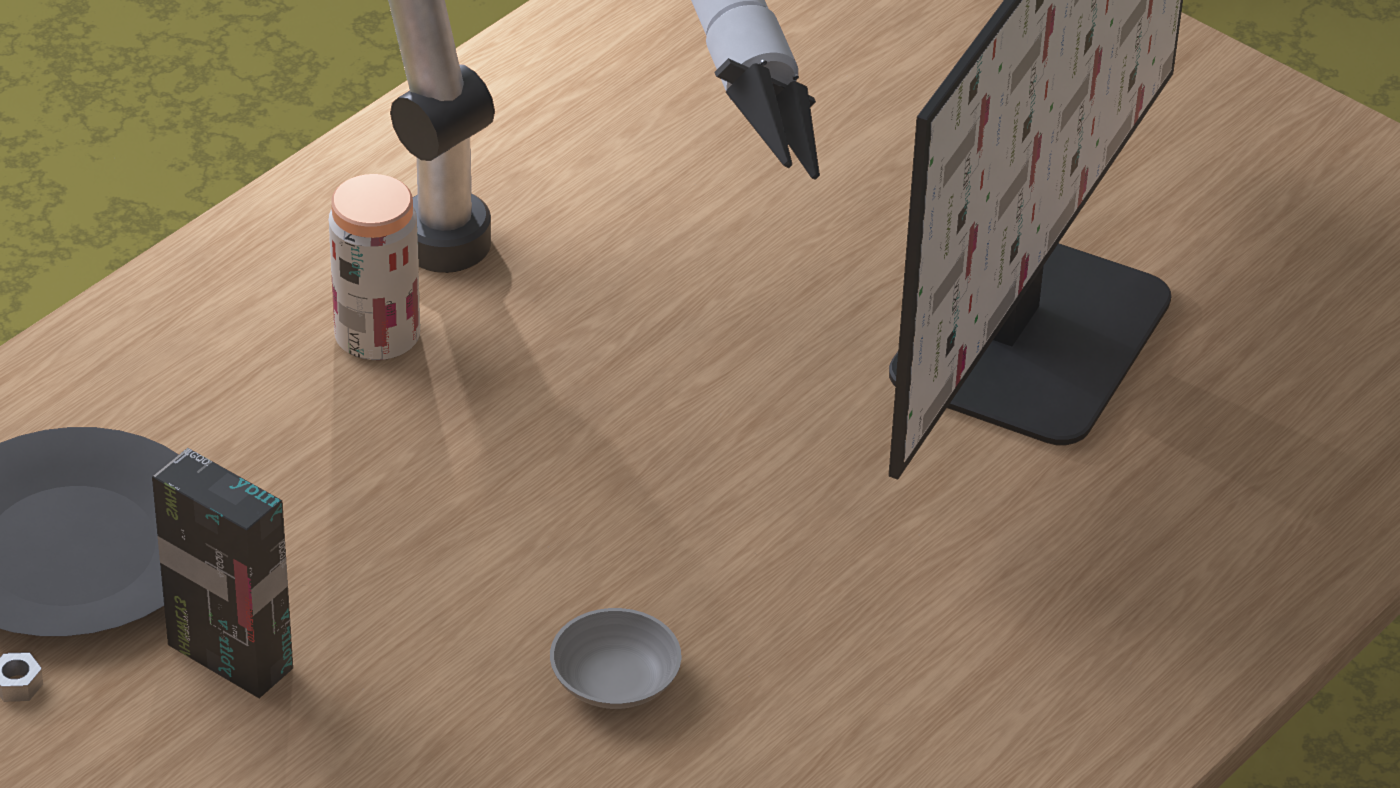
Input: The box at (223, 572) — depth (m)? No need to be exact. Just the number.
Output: 2.8
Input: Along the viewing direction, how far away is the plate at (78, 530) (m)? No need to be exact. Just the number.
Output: 3.0
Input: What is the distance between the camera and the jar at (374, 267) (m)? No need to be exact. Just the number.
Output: 3.1
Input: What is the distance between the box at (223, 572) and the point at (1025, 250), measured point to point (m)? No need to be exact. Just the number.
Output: 0.7
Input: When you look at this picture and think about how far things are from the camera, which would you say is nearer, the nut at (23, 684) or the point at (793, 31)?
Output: nut at (23, 684)
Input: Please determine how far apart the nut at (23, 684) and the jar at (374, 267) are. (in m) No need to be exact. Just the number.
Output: 0.4
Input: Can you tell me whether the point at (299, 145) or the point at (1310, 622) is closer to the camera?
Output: point at (1310, 622)
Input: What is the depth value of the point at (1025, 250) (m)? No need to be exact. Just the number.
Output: 3.1
